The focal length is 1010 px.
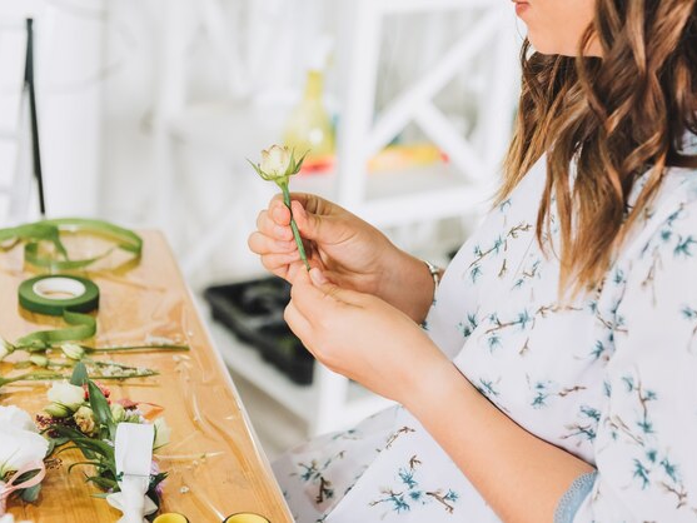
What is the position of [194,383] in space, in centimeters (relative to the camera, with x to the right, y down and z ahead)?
(-16, 12, 103)

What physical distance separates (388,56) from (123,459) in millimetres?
1774

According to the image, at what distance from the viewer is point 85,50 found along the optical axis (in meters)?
2.13

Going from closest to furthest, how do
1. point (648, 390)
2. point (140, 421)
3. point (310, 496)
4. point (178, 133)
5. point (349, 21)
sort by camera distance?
point (648, 390), point (140, 421), point (310, 496), point (349, 21), point (178, 133)

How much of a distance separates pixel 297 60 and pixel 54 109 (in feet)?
2.23

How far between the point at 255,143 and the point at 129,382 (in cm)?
128

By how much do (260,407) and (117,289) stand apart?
127 centimetres

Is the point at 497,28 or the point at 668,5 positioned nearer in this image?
the point at 668,5

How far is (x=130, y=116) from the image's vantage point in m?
2.38

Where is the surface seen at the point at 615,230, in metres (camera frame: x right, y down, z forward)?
(0.22, -0.02, 0.81)

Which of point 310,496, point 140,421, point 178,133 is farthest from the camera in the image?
point 178,133

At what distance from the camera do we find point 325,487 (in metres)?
1.12

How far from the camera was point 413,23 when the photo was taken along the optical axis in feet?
8.07

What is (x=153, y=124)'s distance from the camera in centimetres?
237

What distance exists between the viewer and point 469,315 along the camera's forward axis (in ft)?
3.45

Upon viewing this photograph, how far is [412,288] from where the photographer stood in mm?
1190

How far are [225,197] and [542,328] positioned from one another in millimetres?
1806

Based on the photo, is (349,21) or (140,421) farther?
(349,21)

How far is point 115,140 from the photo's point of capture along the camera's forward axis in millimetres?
2372

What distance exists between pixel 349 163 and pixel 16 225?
0.81 meters

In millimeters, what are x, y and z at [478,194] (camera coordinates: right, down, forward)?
(294, -151, 2275)

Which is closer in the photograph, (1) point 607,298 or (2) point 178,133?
(1) point 607,298

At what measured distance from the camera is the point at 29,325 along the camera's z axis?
3.63ft
